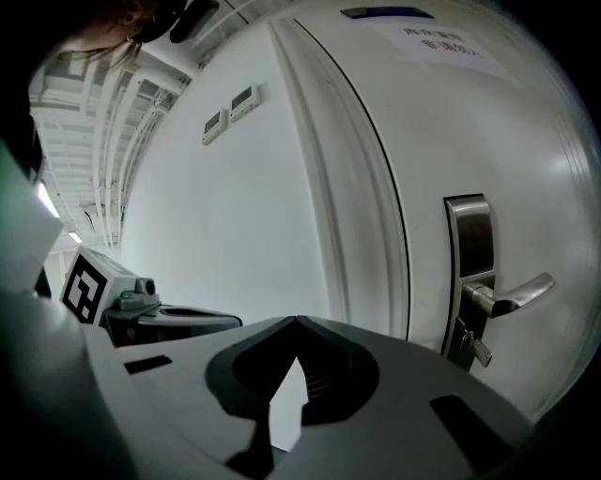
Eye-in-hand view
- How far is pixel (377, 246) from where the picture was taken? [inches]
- 6.3 inches.
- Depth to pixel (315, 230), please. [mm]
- 201 millimeters.
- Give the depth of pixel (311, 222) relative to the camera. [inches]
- 8.0 inches.
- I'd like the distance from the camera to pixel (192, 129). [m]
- 0.347 meters.
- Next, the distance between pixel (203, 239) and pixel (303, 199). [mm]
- 273 millimeters.
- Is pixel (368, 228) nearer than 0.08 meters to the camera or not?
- No.
